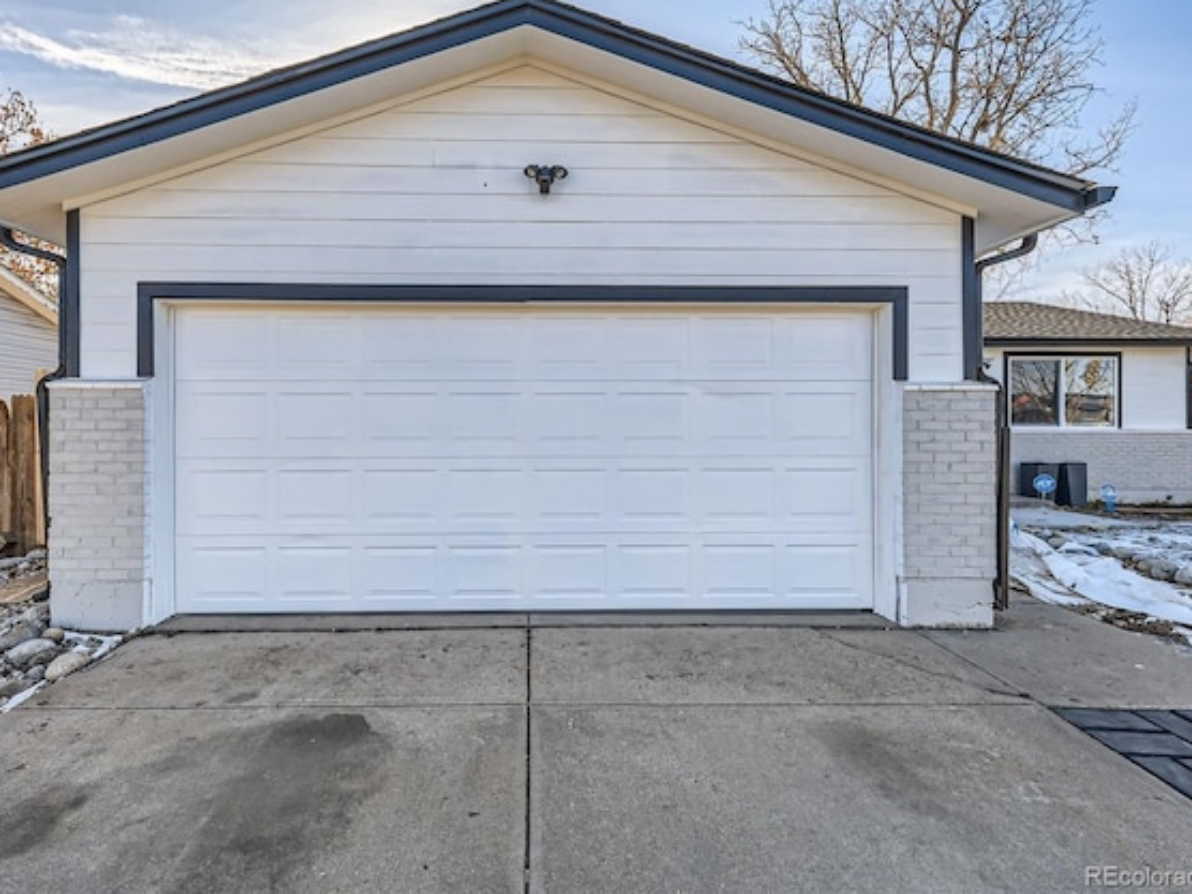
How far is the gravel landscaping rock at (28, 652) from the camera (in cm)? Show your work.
Endpoints: (6, 660), (56, 643)
Real size ≈ 34.0 cm
Size in pixels = √((56 - 6)² + (660 - 643)²) = 53 px
Focal length ≈ 650 px
Depth = focal length · real size / size in pixels = 650 · 34.0 / 53 = 417.0 cm
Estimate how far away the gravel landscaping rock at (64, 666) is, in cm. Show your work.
Endpoints: (43, 678), (90, 654)
Real size ≈ 32.5 cm
Size in pixels = √((90 - 43)² + (678 - 654)²) = 53 px
Depth = focal length · real size / size in pixels = 650 · 32.5 / 53 = 398.6 cm
